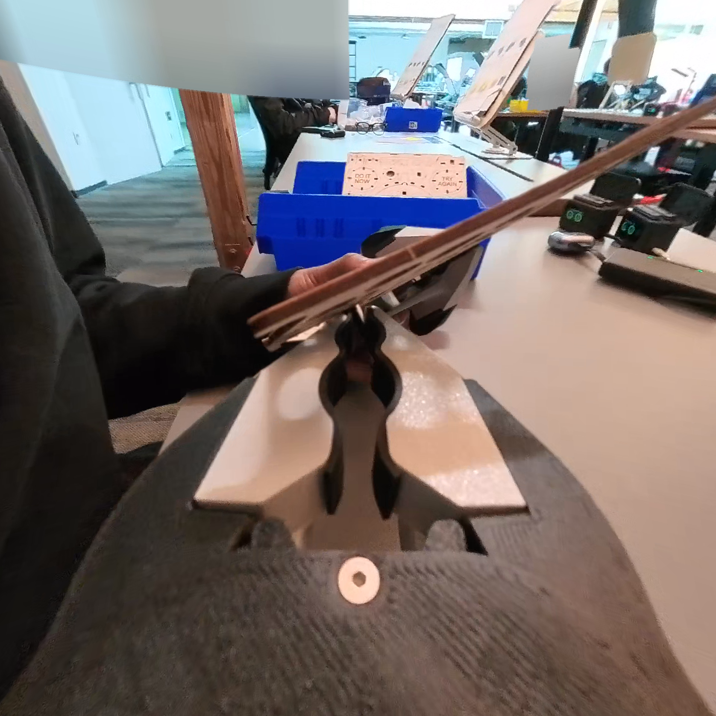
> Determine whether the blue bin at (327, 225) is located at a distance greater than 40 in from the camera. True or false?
False
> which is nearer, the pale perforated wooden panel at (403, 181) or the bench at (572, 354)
bench
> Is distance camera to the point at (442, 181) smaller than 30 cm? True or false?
False
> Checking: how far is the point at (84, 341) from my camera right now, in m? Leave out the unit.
0.243
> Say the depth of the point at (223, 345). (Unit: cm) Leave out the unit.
27.7
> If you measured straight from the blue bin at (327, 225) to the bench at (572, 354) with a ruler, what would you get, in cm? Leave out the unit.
29.6
